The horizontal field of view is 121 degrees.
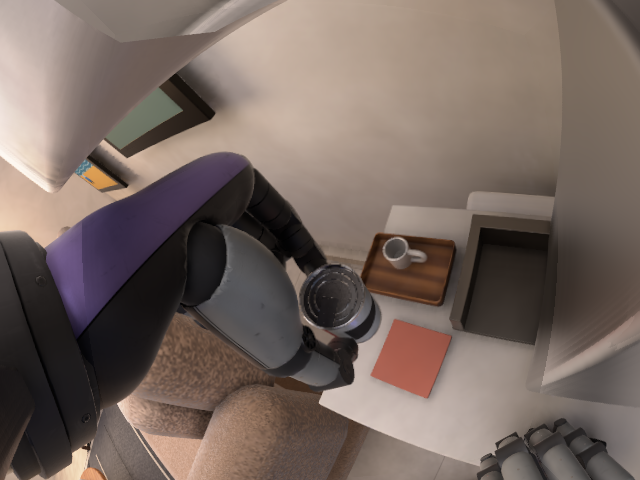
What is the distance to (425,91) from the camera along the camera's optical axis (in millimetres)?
614

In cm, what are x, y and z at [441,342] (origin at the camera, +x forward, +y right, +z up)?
(48.7, 21.5, -18.2)

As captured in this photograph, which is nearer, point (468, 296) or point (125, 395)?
point (125, 395)

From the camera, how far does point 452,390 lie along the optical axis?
1.441ft

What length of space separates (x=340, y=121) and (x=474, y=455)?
2.816 feet

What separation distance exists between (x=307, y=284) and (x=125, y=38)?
304mm

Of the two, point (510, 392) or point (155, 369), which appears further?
point (155, 369)

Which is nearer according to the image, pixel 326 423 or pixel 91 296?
pixel 91 296

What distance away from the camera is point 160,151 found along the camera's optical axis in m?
1.508

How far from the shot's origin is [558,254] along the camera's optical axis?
27.3cm

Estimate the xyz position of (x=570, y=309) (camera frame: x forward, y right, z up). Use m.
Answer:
(0.164, 0.183, -0.051)

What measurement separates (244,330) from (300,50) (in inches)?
27.90

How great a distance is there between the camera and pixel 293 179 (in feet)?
4.134

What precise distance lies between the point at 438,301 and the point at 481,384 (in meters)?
0.169

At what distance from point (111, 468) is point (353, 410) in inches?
130.60

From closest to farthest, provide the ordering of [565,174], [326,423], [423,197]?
[565,174] → [326,423] → [423,197]

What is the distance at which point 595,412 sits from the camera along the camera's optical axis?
0.279 m

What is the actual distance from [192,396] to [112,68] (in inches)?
27.44

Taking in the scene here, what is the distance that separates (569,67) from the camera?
6.24 inches

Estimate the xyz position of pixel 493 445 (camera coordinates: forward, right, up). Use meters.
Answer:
(0.352, 0.279, -0.331)

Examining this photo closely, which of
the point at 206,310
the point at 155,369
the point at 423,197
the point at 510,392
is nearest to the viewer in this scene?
the point at 206,310

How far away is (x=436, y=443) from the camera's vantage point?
0.403 metres

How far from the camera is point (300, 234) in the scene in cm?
27.6
